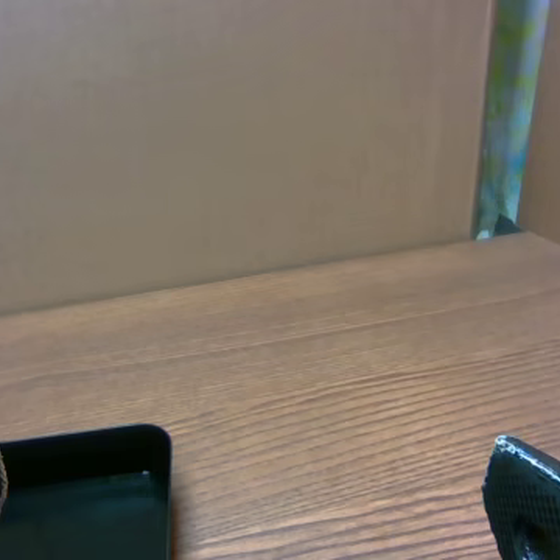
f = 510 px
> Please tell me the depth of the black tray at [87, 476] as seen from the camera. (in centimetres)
34.0
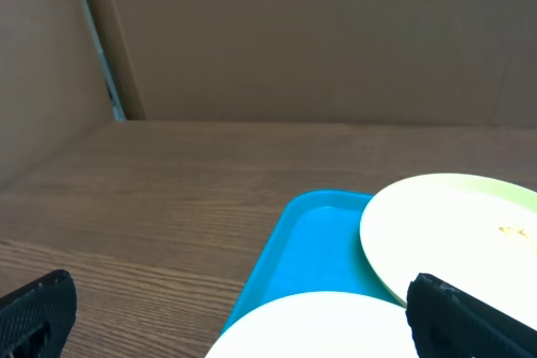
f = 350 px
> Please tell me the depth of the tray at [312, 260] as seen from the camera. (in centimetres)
32.3
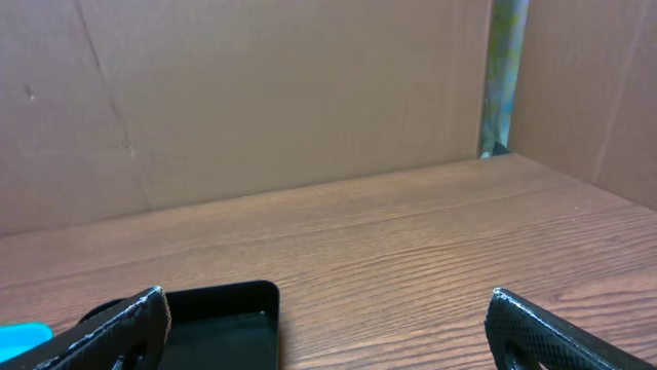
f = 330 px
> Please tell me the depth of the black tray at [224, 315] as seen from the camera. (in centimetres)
34.0
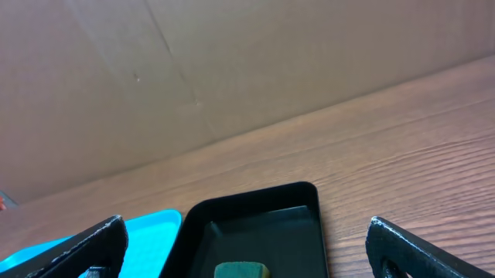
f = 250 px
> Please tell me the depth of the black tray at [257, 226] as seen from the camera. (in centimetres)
34.9
